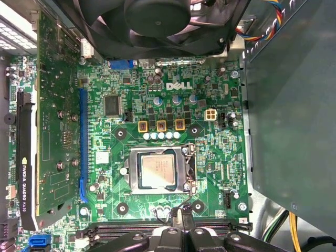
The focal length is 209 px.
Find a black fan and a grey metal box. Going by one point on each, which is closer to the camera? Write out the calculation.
Black fan: at (158, 21), depth: about 11.7 cm
Grey metal box: at (289, 132), depth: about 14.2 cm
Depths: 11.7 < 14.2
Closer: black fan
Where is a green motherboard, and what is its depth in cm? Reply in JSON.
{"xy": [210, 158], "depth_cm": 20.8}
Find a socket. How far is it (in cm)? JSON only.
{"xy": [137, 174], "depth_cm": 20.6}
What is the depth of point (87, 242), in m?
0.192
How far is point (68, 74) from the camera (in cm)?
18.4
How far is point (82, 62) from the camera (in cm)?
21.7
